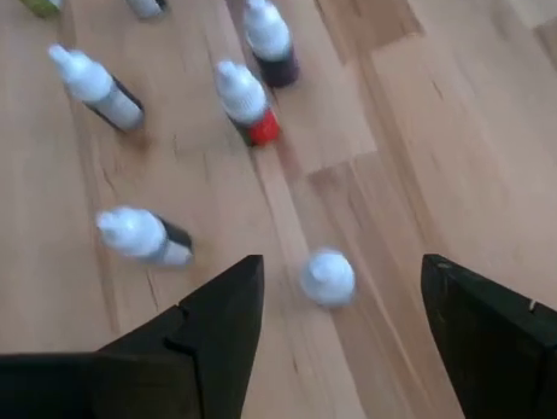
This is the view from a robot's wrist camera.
If the end effector should aim straight at the small white-capped bottle located at (326, 274), what in-plane move is needed? Use cm.
0.5cm to the left, 0.6cm down
If the end effector should aim straight at the red label located at (264, 131), what in-plane move is needed? Use cm.
2.9cm to the left, 2.5cm up
I need the approach-axis distance from the fingertips to the red label located at (264, 131). Use cm.
7.5cm
Estimate depth: the small white-capped bottle located at (326, 274). Use cm.
11.7cm
